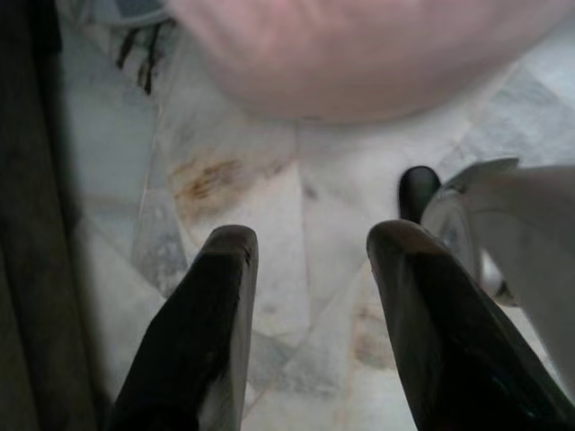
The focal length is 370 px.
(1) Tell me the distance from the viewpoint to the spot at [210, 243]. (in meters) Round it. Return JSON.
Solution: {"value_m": 0.08}
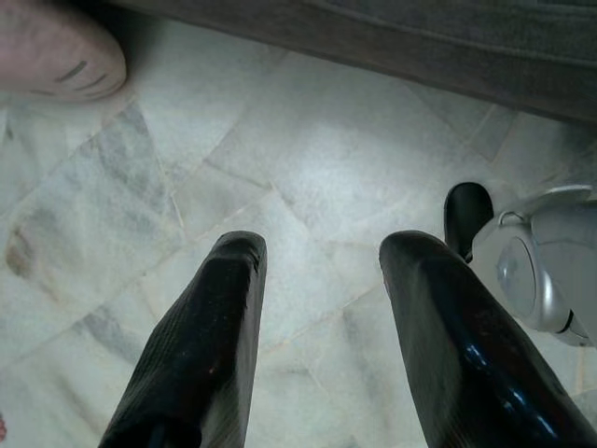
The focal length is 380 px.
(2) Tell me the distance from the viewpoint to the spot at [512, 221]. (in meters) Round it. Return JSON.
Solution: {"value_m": 0.28}
